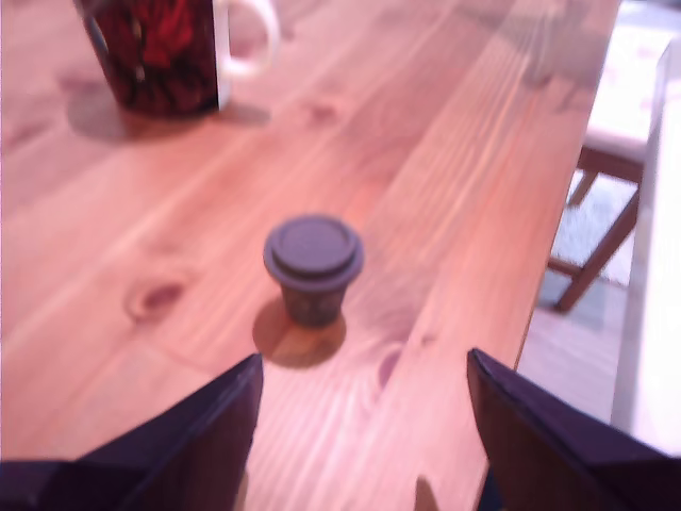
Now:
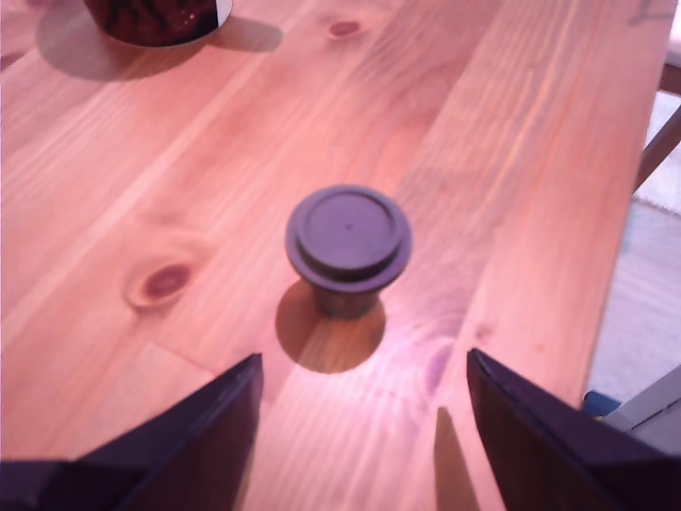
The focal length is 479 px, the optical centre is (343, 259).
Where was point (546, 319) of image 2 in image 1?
[481, 331]
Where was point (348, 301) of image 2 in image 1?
[313, 306]
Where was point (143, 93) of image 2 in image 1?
[152, 154]
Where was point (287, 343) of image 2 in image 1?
[262, 346]
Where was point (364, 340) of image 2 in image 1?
[327, 344]
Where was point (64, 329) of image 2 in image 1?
[71, 332]
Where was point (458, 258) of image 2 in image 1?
[408, 283]
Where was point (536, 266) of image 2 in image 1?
[474, 291]
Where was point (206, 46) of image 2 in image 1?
[208, 121]
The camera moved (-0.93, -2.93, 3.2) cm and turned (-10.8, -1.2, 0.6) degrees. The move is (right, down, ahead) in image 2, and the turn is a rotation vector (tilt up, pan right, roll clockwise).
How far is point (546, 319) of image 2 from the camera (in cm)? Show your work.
Same point in image 1: (481, 331)
Lens distortion: small
Corrected for the turn = (481, 331) rotated by (10.8, 1.2, -0.6) degrees = (491, 239)
Disparity in y = 239 − 319 = -80 px
Pixels from centre = 239 − 259 = -20 px
Depth = (focal length × move down − pixels from centre × move ahead) ÷ disparity = (479 × (-2.93) − (-20) × 3.2) ÷ (-80) = (-1403.47 − (-64)) ÷ (-80) = -1339.47 ÷ (-80) = 16.7 cm
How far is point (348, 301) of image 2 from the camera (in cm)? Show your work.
Same point in image 1: (313, 306)
Lens distortion: small
Corrected for the turn = (313, 306) rotated by (10.8, 1.2, -0.6) degrees = (323, 216)
Disparity in y = 216 − 301 = -85 px
Pixels from centre = 216 − 259 = -43 px
Depth = (focal length × move down − pixels from centre × move ahead) ÷ disparity = (479 × (-2.93) − (-43) × 3.2) ÷ (-85) = (-1403.47 − (-137.6)) ÷ (-85) = -1265.87 ÷ (-85) = 14.9 cm
